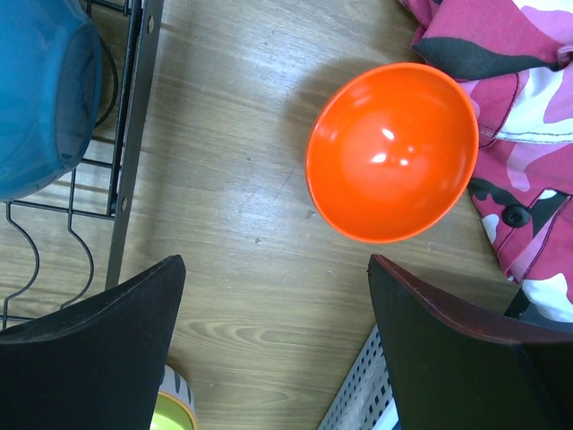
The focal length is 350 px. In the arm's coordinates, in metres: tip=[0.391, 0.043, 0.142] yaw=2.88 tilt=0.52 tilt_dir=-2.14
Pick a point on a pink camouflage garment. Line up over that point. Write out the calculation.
Pink camouflage garment: at (506, 49)
Going straight down, the gripper lands at: (251, 182)
Gap right in the picture ≈ 0.148 m
Gap up in the picture ≈ 0.088 m
Picture right, in the arm's axes = (cos(yaw), sin(yaw)) = (cos(2.88), sin(2.88)) = (-0.966, 0.259)
Picture up, in the arm's axes = (-sin(yaw), cos(yaw)) = (-0.259, -0.966)
Move = gap right · picture right + gap up · picture up = 0.148 · (-0.966, 0.259) + 0.088 · (-0.259, -0.966) = (-0.166, -0.047) m
New position = tip + move = (0.391, 0.043) + (-0.166, -0.047) = (0.225, -0.004) m
Distance to move = √((-0.166)² + (-0.047)²) = 0.173 m
Lined up to begin with (within 0.02 m)? 0.173 ≥ 0.02, so no
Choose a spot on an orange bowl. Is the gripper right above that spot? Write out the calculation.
Orange bowl: at (392, 150)
Going straight down, the gripper lands at: (251, 182)
Gap right in the picture ≈ 0.095 m
Gap up in the picture ≈ 0.027 m
Picture right, in the arm's axes = (cos(yaw), sin(yaw)) = (cos(2.88), sin(2.88)) = (-0.966, 0.259)
Picture up, in the arm's axes = (-sin(yaw), cos(yaw)) = (-0.259, -0.966)
Move = gap right · picture right + gap up · picture up = 0.095 · (-0.966, 0.259) + 0.027 · (-0.259, -0.966) = (-0.099, -0.001) m
New position = tip + move = (0.391, 0.043) + (-0.099, -0.001) = (0.292, 0.042) m
Distance to move = √((-0.099)² + (-0.001)²) = 0.099 m
Lined up (within 0.02 m)? 0.099 ≥ 0.02, so no
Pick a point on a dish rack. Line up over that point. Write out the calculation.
Dish rack: at (122, 13)
Going straight down, the gripper lands at: (251, 182)
Gap right in the picture ≈ -0.073 m
Gap up in the picture ≈ 0.111 m
Picture right, in the arm's axes = (cos(yaw), sin(yaw)) = (cos(2.88), sin(2.88)) = (-0.966, 0.259)
Picture up, in the arm's axes = (-sin(yaw), cos(yaw)) = (-0.259, -0.966)
Move = gap right · picture right + gap up · picture up = -0.073 · (-0.966, 0.259) + 0.111 · (-0.259, -0.966) = (0.042, -0.126) m
New position = tip + move = (0.391, 0.043) + (0.042, -0.126) = (0.433, -0.083) m
Distance to move = √(0.042² + (-0.126)²) = 0.133 m
Lined up to begin with (within 0.02 m)? 0.133 ≥ 0.02, so no
